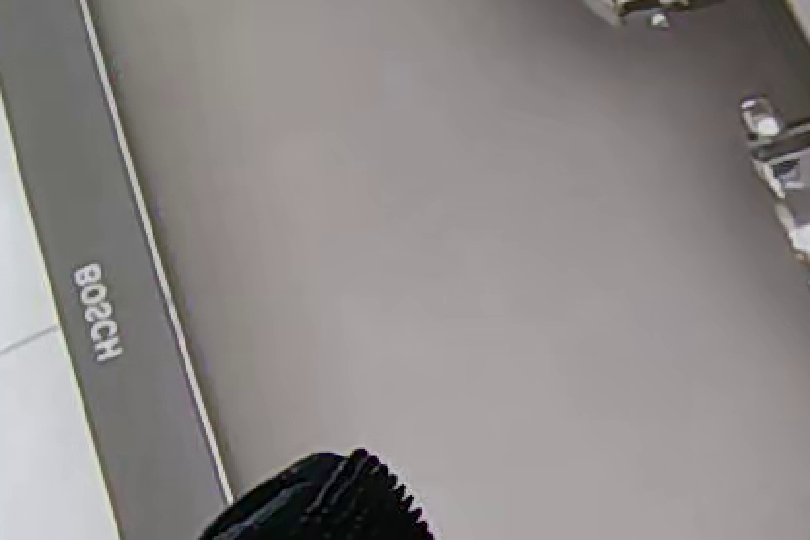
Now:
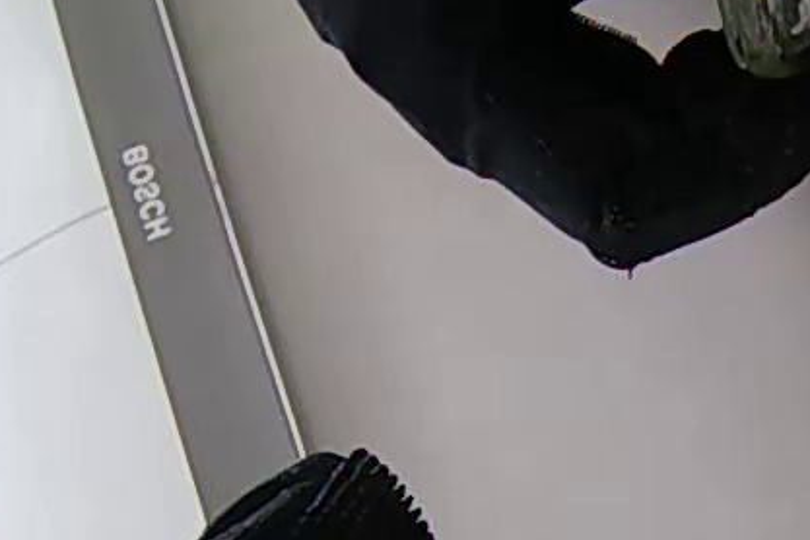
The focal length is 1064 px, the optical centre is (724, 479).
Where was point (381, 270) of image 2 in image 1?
[340, 391]
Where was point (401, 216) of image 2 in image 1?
[360, 335]
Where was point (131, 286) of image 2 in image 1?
[78, 406]
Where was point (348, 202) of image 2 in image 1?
[307, 322]
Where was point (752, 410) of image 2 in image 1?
[720, 531]
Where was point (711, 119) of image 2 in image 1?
moved
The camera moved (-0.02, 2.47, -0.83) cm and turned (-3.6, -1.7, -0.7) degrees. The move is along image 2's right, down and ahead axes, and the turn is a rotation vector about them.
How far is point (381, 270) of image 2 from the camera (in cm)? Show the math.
Match in image 1: (340, 391)
Lens distortion: small
Without the rotation = (340, 391) rotated by (3.6, 1.7, 0.7) degrees = (374, 320)
Parallax in y = 320 - 270 = 50 px
Pixels from centre = 320 - 479 = -159 px
Depth = (focal length * move down - pixels from centre * move ahead) / parallax = (1064 * 2.47 - (-159) * (-0.83)) / 50 = (2628.08 - 131.97) / 50 = 2496.11 / 50 = 49.9 cm
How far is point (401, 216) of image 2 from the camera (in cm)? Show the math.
Match in image 1: (360, 335)
Lens distortion: small
Without the rotation = (360, 335) rotated by (3.6, 1.7, 0.7) degrees = (393, 264)
Parallax in y = 264 - 216 = 48 px
Pixels from centre = 264 - 479 = -215 px
Depth = (focal length * move down - pixels from centre * move ahead) / parallax = (1064 * 2.47 - (-215) * (-0.83)) / 48 = (2628.08 - 178.45) / 48 = 2449.63 / 48 = 51.0 cm
